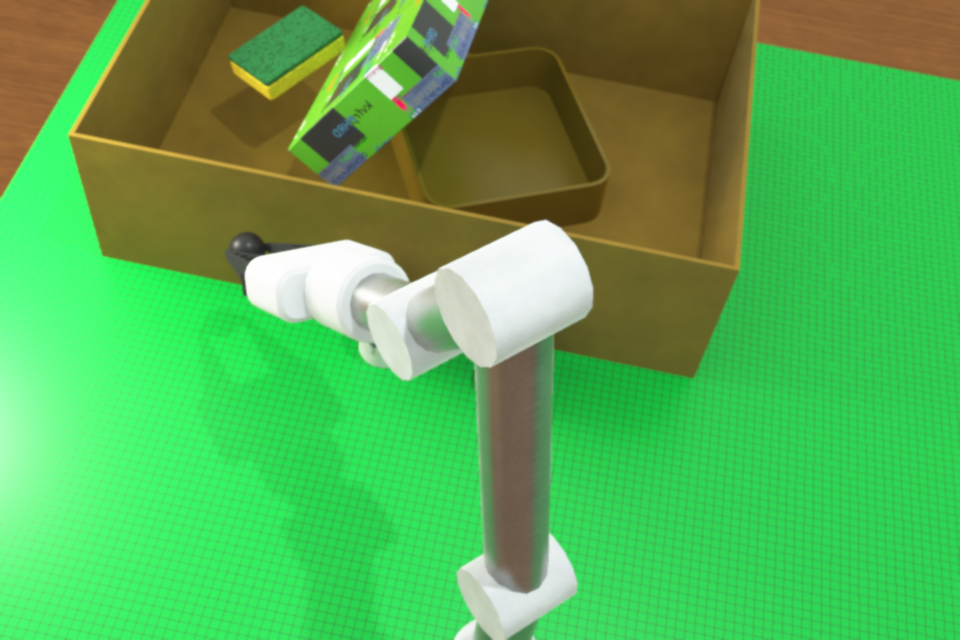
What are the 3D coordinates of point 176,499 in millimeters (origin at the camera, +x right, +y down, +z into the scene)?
(-265, 157, 1016)

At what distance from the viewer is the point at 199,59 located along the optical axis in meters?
1.32

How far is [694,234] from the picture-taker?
124.3 centimetres

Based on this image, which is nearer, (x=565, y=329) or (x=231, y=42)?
(x=565, y=329)

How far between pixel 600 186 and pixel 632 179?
0.10m

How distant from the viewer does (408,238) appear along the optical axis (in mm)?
1051

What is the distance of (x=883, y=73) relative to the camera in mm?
1428

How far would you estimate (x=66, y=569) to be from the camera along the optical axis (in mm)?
970

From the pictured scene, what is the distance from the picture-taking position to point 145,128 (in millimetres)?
1199

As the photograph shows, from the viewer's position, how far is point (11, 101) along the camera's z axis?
87.59 inches

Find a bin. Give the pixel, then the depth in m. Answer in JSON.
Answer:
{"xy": [507, 143], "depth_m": 1.296}

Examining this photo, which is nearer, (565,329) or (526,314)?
(526,314)

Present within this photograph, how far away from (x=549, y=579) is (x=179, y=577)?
0.36 m

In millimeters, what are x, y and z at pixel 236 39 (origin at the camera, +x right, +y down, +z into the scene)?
(-285, -329, 1363)

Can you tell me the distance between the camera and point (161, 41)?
119.4 cm

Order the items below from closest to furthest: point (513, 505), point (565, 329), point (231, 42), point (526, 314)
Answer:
1. point (526, 314)
2. point (513, 505)
3. point (565, 329)
4. point (231, 42)

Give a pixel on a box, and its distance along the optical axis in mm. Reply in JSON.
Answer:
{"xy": [385, 80], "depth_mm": 1014}

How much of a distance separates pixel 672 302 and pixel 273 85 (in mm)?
456

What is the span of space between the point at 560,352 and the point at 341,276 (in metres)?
0.37
